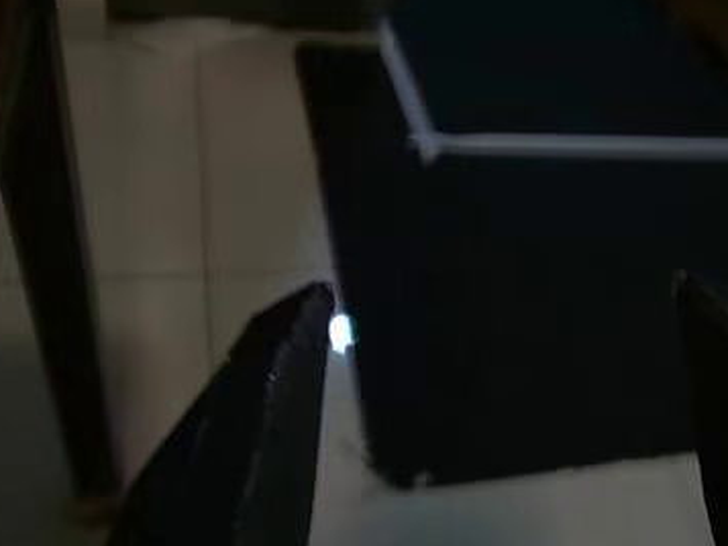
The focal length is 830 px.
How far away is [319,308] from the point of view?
0.359 feet

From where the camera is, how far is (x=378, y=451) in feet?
3.10

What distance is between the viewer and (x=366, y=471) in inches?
36.52

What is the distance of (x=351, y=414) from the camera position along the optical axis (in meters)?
0.97

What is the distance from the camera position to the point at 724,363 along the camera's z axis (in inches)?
3.48

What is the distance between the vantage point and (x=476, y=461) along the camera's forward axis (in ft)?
3.12

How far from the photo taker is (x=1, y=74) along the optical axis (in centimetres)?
29.6

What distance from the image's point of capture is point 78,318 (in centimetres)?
62.6

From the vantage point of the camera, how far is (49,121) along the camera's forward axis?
48.8cm
